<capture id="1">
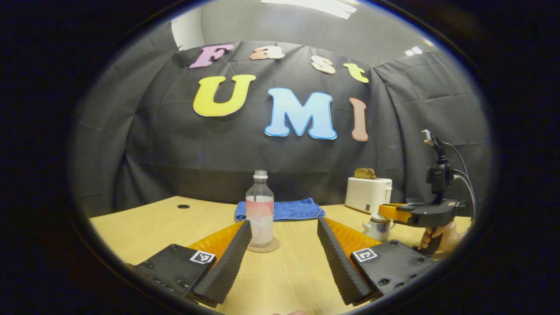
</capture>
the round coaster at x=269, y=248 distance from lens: 10.7 inches
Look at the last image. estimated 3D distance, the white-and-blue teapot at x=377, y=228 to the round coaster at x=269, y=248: 10.6 inches
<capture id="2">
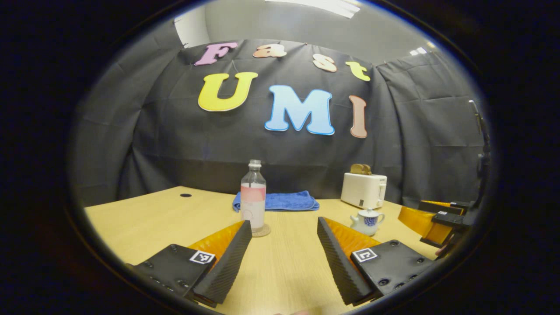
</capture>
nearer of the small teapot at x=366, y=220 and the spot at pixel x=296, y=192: the small teapot at x=366, y=220
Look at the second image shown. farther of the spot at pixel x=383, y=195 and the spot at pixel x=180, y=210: the spot at pixel x=383, y=195
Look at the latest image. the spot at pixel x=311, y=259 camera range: 8.2 inches
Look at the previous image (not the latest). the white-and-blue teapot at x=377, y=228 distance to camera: 9.5 inches
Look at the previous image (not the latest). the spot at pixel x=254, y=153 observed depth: 24.6 inches
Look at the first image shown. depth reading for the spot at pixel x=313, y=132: 26.3 inches
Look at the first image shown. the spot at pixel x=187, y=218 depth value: 14.5 inches
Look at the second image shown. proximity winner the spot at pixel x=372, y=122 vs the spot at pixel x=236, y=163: the spot at pixel x=236, y=163
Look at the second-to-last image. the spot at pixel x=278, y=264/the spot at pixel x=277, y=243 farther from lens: the spot at pixel x=277, y=243
